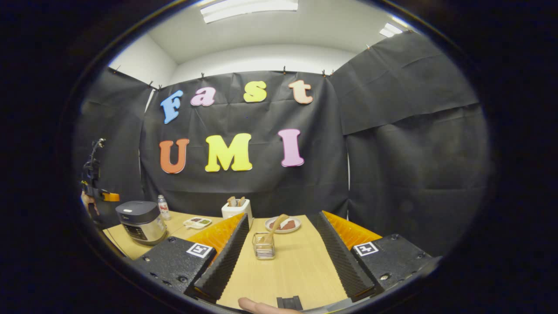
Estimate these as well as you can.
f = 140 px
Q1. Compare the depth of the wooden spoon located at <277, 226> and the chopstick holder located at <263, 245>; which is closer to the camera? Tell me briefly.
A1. The chopstick holder is closer to the camera.

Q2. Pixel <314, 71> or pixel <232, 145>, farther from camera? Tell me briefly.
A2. Probably pixel <314, 71>.

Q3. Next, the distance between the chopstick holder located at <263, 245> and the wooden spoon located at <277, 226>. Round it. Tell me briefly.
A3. About 10 centimetres, straight-line.

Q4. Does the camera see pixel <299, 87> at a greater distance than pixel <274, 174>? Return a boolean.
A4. true

